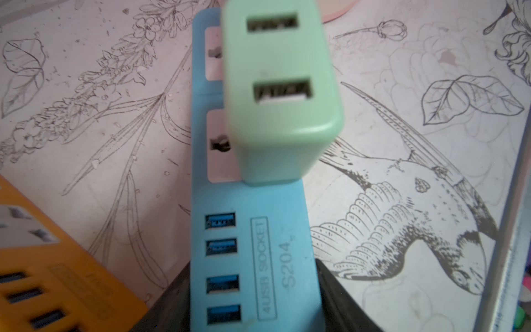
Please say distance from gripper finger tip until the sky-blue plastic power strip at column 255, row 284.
1.2 in.
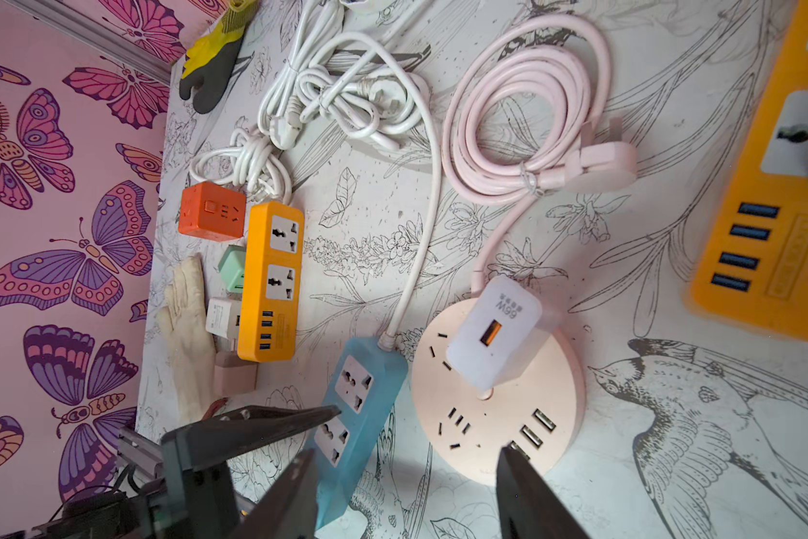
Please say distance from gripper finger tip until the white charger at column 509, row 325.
3.2 in.
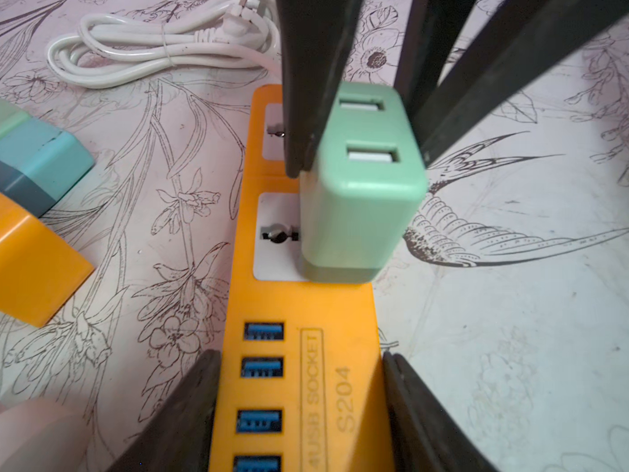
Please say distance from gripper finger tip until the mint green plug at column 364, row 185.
2.4 in.
